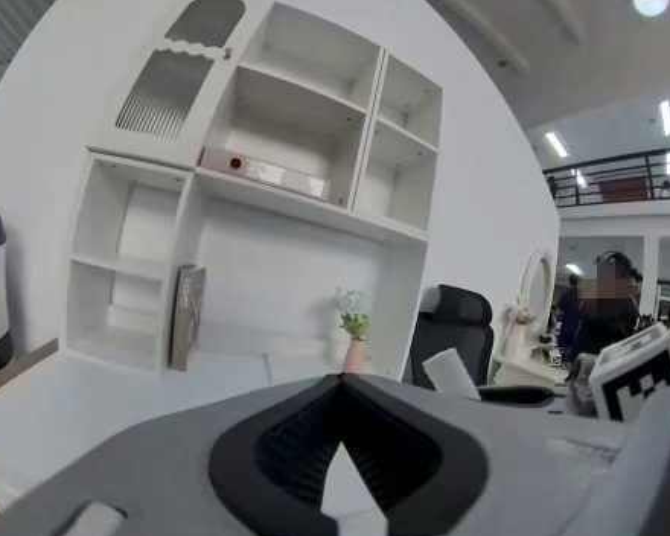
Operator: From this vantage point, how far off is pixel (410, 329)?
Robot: 29.0 inches
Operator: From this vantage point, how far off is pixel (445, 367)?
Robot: 8.0 inches
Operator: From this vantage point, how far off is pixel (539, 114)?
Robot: 129.2 inches
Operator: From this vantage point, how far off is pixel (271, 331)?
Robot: 32.4 inches
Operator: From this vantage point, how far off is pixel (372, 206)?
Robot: 36.5 inches
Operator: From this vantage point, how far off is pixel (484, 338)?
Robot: 41.5 inches
